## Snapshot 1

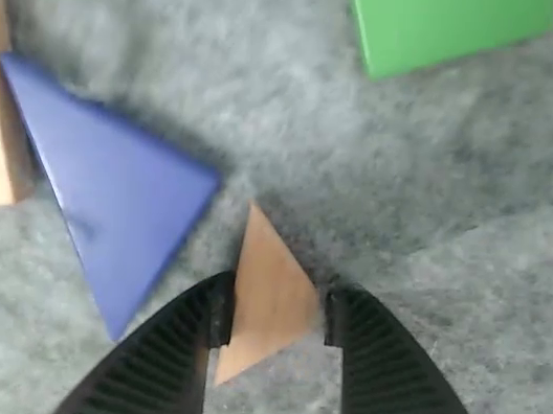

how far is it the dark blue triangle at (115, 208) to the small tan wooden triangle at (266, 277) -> Approximately 1.5 inches.
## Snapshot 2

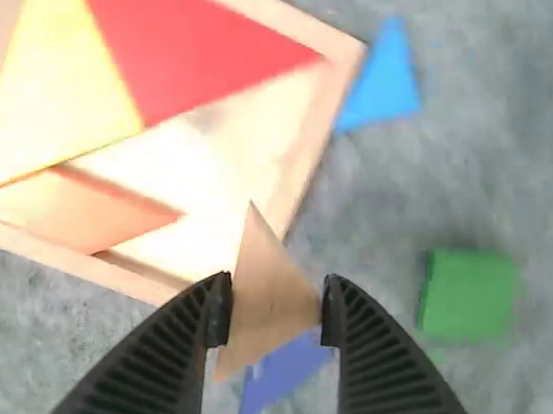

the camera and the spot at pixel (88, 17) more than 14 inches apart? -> No.
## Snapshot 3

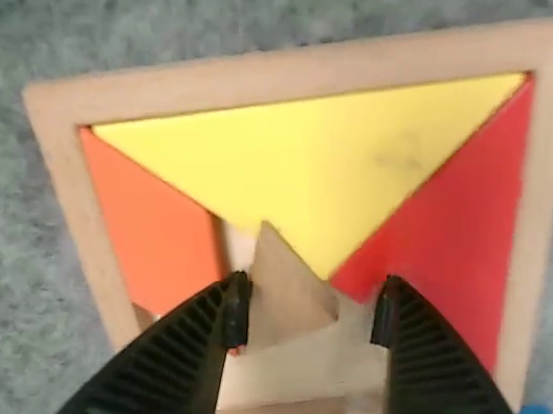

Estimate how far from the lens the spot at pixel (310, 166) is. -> Approximately 4.6 inches.
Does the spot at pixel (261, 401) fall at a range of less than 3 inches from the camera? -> No.
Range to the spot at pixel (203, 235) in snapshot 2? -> Approximately 7.3 inches.
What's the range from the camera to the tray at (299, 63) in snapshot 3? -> Approximately 4.2 inches.
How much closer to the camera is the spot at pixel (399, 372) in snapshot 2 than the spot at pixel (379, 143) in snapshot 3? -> 1.0 inches.
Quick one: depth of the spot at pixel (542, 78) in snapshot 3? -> Approximately 4.3 inches.
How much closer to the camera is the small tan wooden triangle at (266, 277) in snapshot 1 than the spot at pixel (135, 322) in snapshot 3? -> 1.0 inches.
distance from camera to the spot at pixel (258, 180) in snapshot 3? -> Approximately 4.6 inches.
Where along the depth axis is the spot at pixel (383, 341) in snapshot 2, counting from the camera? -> Approximately 3.9 inches.
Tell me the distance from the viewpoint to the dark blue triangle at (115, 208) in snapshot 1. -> Approximately 4.1 inches.
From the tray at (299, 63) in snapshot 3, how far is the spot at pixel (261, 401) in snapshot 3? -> Approximately 4.2 inches.
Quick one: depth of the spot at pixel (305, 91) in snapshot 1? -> Approximately 4.0 inches.
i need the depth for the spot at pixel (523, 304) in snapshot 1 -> Approximately 4.7 inches.
